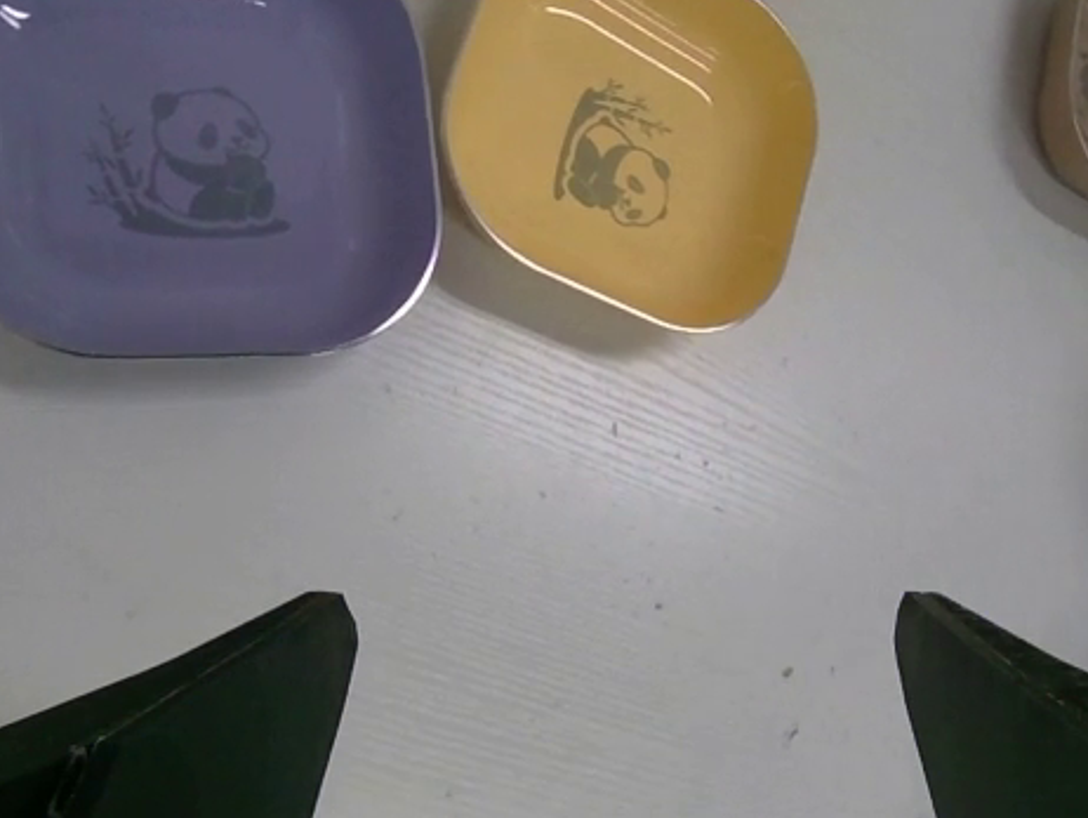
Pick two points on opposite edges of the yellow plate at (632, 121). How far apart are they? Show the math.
True size ≈ 13.8 cm
Opposite edges: (463, 56), (805, 182)
Size in the image = sqrt((805 - 463)^2 + (182 - 56)^2) = 364 px
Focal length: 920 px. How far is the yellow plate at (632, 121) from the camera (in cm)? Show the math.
Depth = focal length * true size / size in the image = 920 * 13.8 / 364 = 34.9 cm
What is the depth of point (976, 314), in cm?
45.2
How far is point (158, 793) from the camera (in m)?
0.093
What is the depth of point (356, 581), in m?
0.313
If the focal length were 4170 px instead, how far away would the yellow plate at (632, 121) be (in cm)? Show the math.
Depth = focal length * true size / size in the image = 4170 * 13.8 / 364 = 158.1 cm
